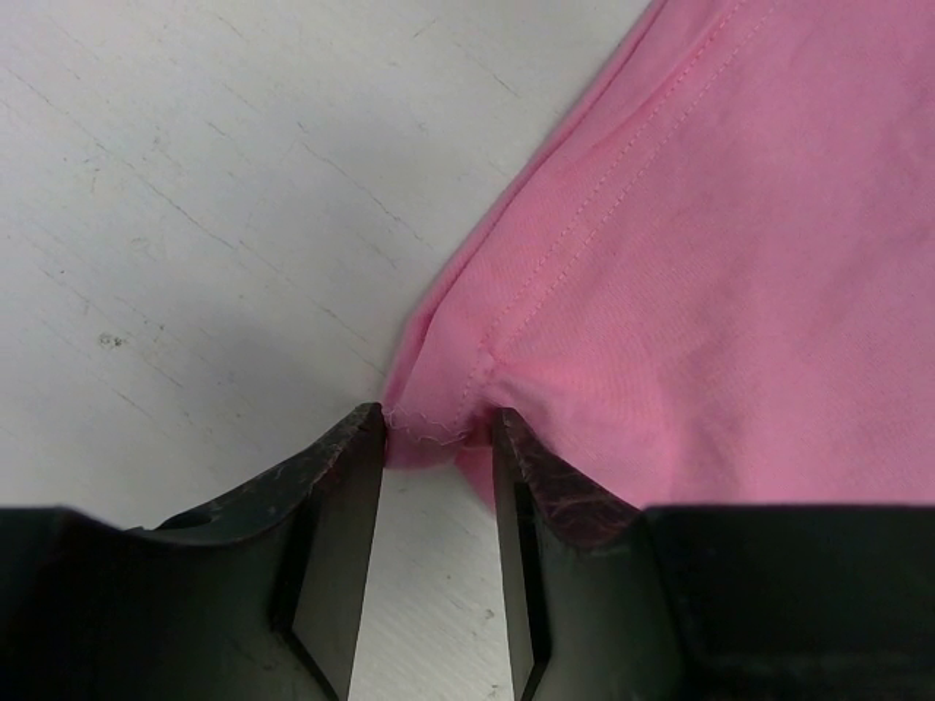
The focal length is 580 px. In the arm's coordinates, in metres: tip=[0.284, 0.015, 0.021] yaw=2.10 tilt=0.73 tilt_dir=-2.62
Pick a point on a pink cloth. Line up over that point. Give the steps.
Pink cloth: at (693, 292)
Going straight down, the gripper lands at: (436, 416)
Gap right in the picture ≈ 0.068 m
Gap up in the picture ≈ 0.032 m
Picture right, in the arm's axes = (cos(yaw), sin(yaw)) = (cos(2.10), sin(2.10)) = (-0.505, 0.863)
Picture up, in the arm's axes = (-sin(yaw), cos(yaw)) = (-0.863, -0.505)
Move = gap right × picture right + gap up × picture up = 0.068 × (-0.505, 0.863) + 0.032 × (-0.863, -0.505) = (-0.062, 0.043) m
Goal = tip + move = (0.284, 0.015) + (-0.062, 0.043) = (0.222, 0.058) m
Length of the move = √((-0.062)² + 0.043²) = 0.075 m
Lined up to begin with (within 0.02 m)? 0.075 ≥ 0.02, so no
